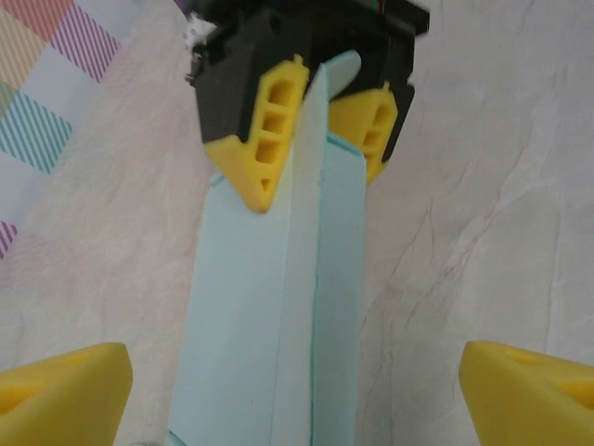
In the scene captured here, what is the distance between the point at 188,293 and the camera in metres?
0.308

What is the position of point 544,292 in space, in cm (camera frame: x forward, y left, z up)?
(19.0, -13.3, -3.6)

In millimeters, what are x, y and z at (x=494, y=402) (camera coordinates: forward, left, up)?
(80, -45, -39)

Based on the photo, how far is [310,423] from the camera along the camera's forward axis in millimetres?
110

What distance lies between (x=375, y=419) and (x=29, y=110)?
1.957 feet

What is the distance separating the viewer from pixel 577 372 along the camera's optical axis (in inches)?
2.84

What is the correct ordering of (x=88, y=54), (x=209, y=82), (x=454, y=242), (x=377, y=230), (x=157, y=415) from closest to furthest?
1. (x=209, y=82)
2. (x=454, y=242)
3. (x=377, y=230)
4. (x=157, y=415)
5. (x=88, y=54)

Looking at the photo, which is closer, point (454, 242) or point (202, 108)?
point (202, 108)

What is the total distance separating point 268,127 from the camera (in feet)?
0.485

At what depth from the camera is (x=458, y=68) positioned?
272mm

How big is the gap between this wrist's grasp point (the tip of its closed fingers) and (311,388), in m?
0.026

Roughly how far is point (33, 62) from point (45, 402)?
2.045 feet

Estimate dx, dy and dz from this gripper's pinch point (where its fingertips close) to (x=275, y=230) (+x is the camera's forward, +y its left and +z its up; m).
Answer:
(0.055, 0.007, 0.032)

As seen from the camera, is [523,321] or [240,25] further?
[523,321]

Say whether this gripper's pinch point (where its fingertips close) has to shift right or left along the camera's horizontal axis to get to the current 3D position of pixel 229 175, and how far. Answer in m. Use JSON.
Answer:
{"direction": "left", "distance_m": 0.028}

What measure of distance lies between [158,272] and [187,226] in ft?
0.164

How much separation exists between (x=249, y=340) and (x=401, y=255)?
12.9cm

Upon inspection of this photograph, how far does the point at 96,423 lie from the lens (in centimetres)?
8.0

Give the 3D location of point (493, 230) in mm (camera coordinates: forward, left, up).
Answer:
(215, -119, -4)

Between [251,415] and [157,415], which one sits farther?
[157,415]

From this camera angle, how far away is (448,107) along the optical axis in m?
0.263

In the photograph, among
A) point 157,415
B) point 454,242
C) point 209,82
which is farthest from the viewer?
point 157,415

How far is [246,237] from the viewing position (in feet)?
0.533

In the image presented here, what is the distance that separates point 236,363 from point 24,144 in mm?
543

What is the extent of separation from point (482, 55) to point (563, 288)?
0.178m

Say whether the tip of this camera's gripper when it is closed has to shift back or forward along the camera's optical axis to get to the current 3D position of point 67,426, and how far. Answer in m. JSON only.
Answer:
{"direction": "back", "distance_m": 0.023}

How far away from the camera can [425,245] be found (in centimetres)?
23.0
